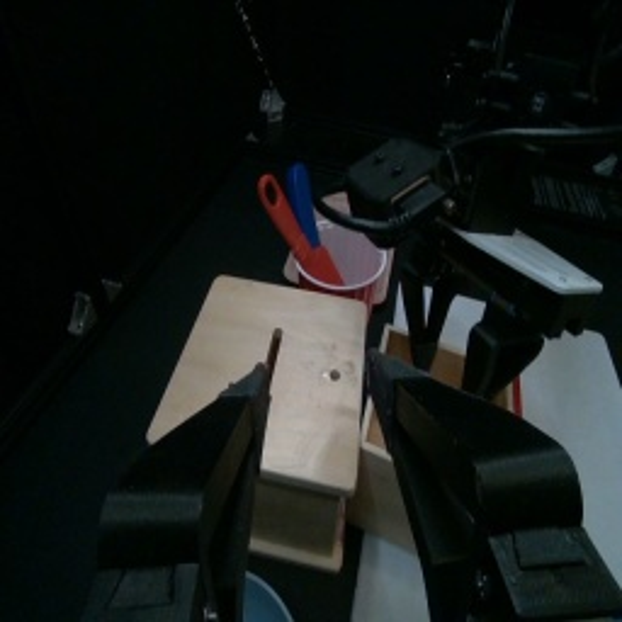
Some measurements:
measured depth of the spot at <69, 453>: 35 centimeters.
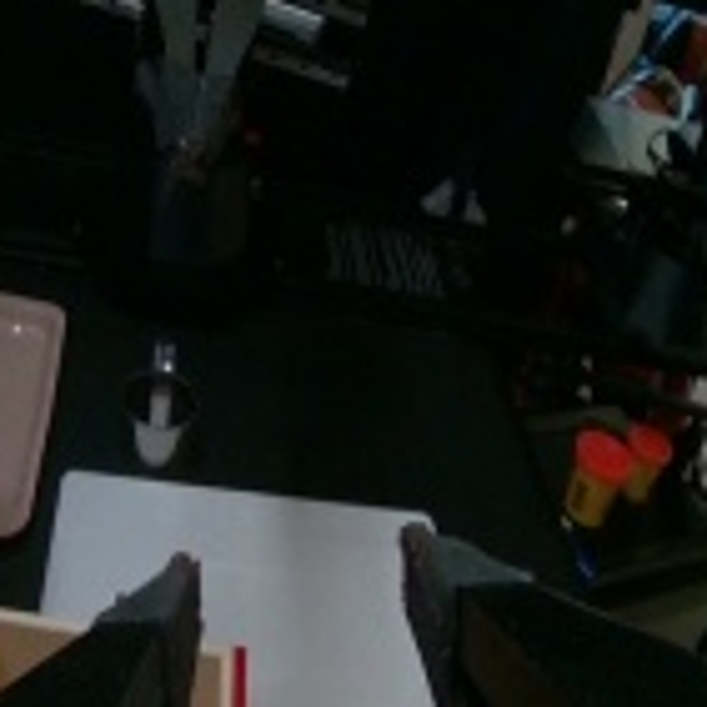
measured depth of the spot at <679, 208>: 77 centimeters.
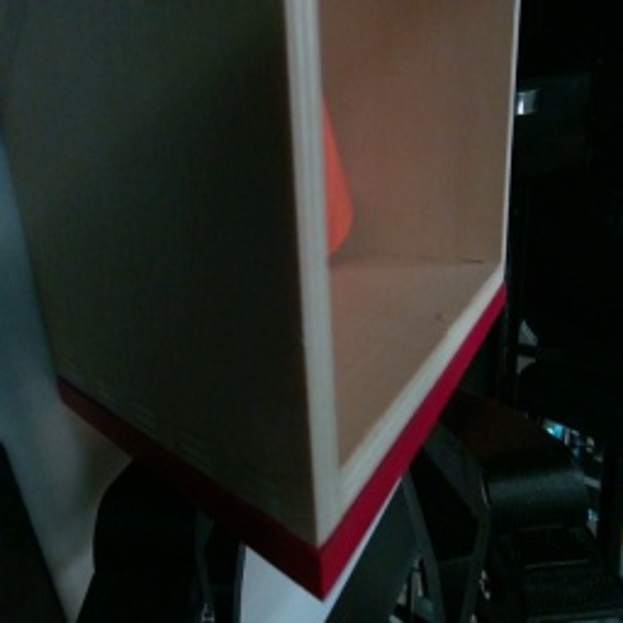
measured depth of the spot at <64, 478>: 11 centimeters.
